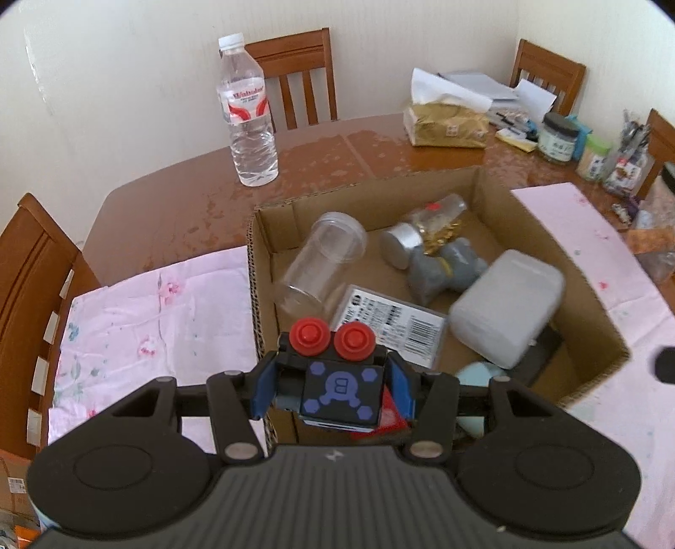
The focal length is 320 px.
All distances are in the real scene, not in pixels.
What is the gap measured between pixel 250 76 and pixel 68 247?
0.399m

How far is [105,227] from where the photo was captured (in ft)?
1.389

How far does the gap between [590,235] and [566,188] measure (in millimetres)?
106

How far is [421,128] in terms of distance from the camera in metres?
0.434

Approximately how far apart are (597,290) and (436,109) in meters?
0.358

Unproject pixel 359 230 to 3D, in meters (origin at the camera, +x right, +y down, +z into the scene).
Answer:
(0.022, -0.045, 0.263)

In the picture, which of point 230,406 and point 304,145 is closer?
point 230,406

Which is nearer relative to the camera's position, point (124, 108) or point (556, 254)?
point (556, 254)

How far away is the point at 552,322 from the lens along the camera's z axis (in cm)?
23.6

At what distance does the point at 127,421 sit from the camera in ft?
0.199

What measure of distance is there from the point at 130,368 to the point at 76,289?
0.665 ft

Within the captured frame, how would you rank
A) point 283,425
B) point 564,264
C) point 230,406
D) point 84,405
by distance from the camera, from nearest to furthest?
point 230,406
point 283,425
point 564,264
point 84,405

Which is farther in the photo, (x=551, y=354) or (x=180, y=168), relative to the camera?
(x=180, y=168)

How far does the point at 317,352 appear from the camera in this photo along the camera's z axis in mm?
137

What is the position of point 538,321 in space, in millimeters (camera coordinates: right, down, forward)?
(147, 27, 190)

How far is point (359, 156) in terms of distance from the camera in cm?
45.6

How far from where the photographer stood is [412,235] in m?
0.263

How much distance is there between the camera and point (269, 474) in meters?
0.052

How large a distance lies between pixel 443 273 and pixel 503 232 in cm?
11.1

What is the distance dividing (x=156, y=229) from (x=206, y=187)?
104 millimetres

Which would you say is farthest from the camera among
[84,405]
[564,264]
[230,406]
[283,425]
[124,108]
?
[124,108]

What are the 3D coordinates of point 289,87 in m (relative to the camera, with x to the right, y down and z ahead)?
(-0.160, -0.705, 0.963)

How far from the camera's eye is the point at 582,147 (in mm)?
386
